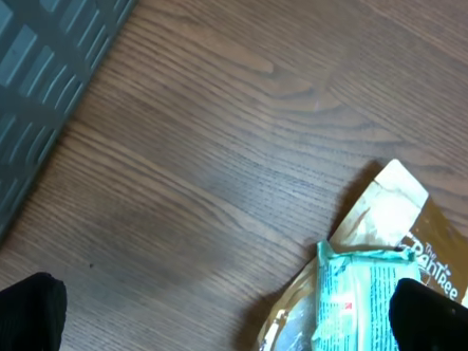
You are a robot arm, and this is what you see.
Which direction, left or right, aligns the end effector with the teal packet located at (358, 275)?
right
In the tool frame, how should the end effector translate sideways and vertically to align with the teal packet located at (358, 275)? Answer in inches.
right by 3.8 inches; down by 4.2 inches
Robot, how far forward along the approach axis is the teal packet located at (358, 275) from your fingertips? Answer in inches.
approximately 4.8 inches
